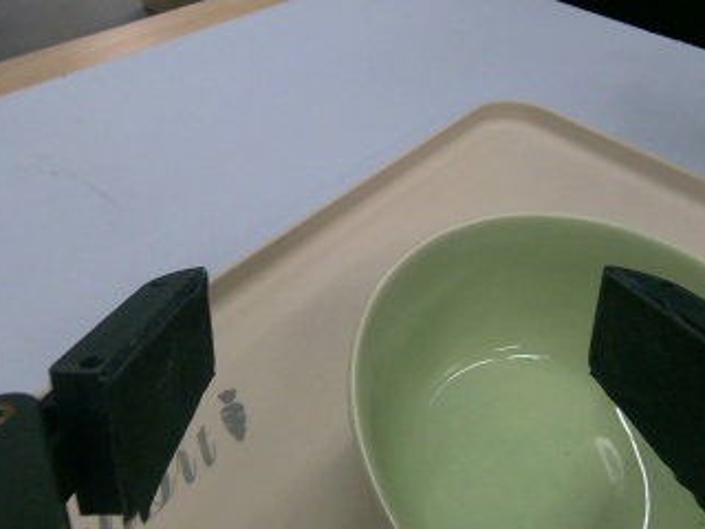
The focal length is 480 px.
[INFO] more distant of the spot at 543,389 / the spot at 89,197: the spot at 89,197
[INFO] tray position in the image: 324,274
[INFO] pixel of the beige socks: not found
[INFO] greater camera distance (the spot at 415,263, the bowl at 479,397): the bowl at 479,397
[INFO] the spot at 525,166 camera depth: 274mm
